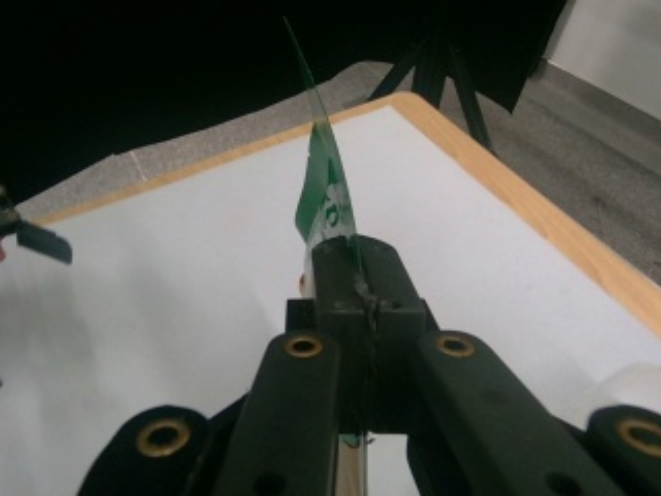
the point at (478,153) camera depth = 0.55 m
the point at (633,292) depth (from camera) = 0.42 m
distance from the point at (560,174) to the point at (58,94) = 1.41 m
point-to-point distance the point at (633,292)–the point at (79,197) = 1.50 m
